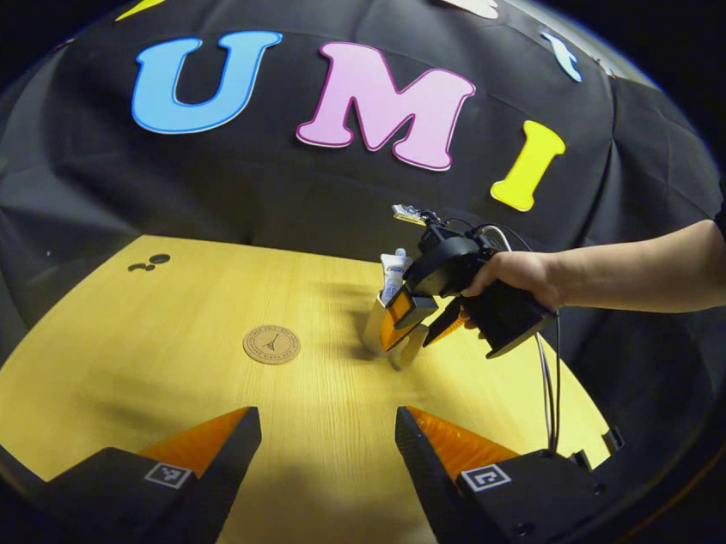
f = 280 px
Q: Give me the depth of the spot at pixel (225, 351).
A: About 34.9 cm.
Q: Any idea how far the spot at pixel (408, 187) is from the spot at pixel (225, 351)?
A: About 54.8 cm.
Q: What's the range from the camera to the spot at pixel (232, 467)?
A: About 8.2 cm.
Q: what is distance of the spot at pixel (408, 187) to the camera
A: About 62.3 cm.
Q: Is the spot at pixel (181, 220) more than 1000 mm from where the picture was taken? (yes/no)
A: No.
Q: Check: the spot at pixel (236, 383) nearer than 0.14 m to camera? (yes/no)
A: No.
